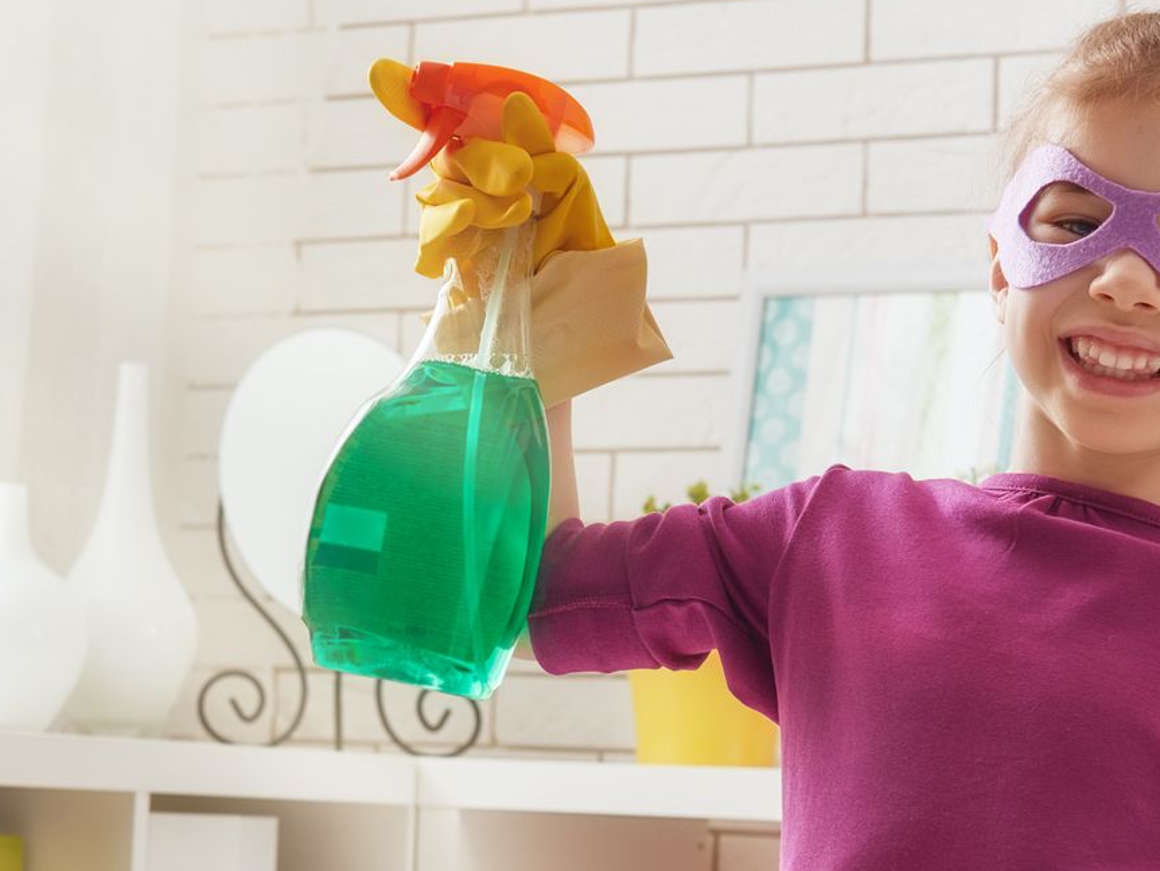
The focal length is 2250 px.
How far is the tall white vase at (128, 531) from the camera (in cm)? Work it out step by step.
Endpoints: (142, 364), (128, 734)
Physical size ≈ 39.0 cm
Size in pixels = √((142 - 128)² + (734 - 364)²) = 370 px
Depth = focal length × physical size / size in pixels = 2250 × 39.0 / 370 = 237.2 cm
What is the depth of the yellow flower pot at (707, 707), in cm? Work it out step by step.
Endpoints: (633, 728), (776, 728)
Physical size ≈ 15.1 cm
Size in pixels = 776 - 633 = 143 px
Depth = focal length × physical size / size in pixels = 2250 × 15.1 / 143 = 237.6 cm
